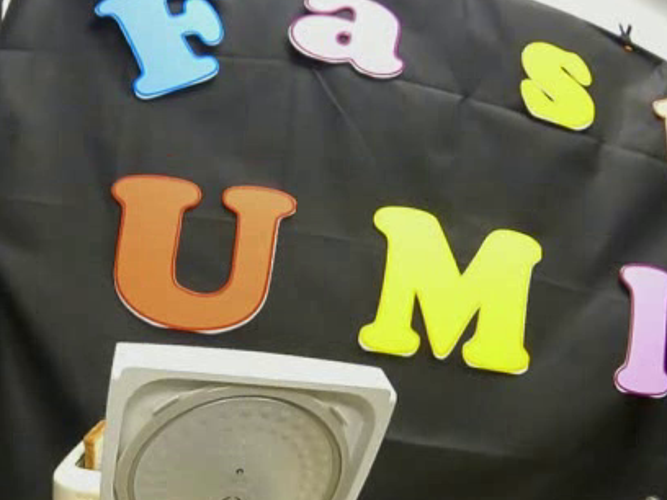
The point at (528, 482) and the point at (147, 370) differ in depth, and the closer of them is the point at (147, 370).
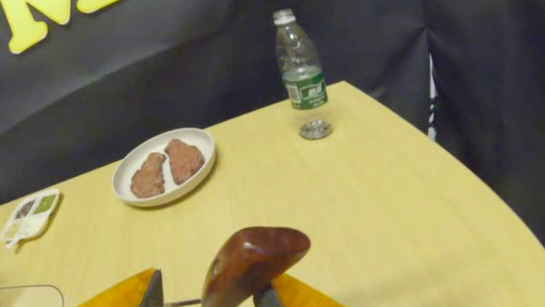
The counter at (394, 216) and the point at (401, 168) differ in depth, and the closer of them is the counter at (394, 216).
